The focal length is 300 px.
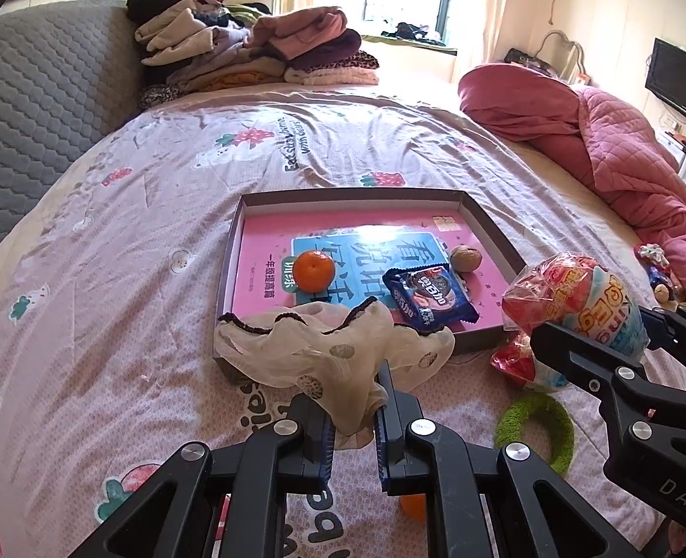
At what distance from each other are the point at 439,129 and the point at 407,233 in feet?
1.337

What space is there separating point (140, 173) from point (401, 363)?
0.545 metres

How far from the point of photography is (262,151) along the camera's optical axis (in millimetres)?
488

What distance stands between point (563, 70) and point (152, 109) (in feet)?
12.502

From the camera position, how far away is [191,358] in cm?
22.3

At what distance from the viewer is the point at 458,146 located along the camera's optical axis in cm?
57.1

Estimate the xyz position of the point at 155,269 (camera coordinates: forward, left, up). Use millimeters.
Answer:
(283, 202, 11)

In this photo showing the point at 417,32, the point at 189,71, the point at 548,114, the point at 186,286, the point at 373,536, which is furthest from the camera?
the point at 417,32

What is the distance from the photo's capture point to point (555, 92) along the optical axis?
600mm

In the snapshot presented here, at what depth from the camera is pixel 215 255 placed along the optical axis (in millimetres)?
309

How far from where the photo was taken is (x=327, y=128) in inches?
22.59

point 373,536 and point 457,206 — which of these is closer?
point 373,536

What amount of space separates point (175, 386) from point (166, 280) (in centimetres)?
11.9

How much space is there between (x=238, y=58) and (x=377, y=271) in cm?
114.6

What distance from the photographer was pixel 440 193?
15.25 inches

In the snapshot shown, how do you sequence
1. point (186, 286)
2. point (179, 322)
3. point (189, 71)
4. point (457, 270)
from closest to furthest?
point (179, 322), point (186, 286), point (457, 270), point (189, 71)

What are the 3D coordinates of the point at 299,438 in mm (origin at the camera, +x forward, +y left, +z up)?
(75, 13, -44)

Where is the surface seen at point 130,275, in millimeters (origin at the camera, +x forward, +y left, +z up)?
(274, 233, 6)

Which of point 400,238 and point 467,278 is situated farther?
point 400,238

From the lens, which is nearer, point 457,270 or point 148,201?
point 457,270

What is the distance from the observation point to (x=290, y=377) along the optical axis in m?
0.091

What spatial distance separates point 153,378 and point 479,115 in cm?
95.6

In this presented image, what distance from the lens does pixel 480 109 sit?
0.729 m
